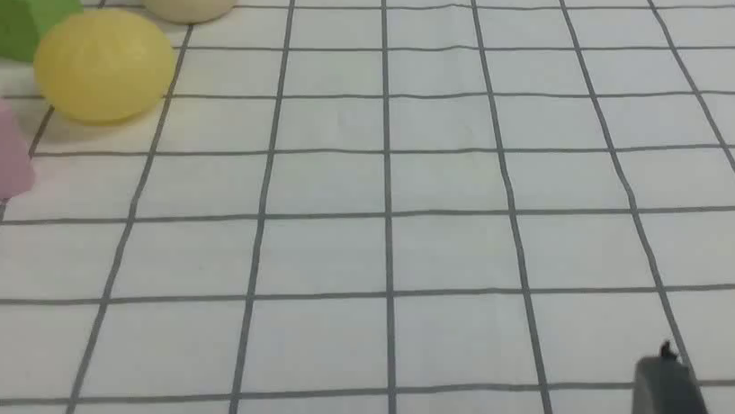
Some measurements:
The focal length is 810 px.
Pixel (30, 395) is at a depth of 0.265 meters.
Pixel (726, 96) lies at roughly 0.374 meters from the camera.
Of pixel (242, 141) and pixel (274, 10), the one in front from the camera's view is pixel (242, 141).
Pixel (612, 27) appears at a camera distance of 0.423 meters.
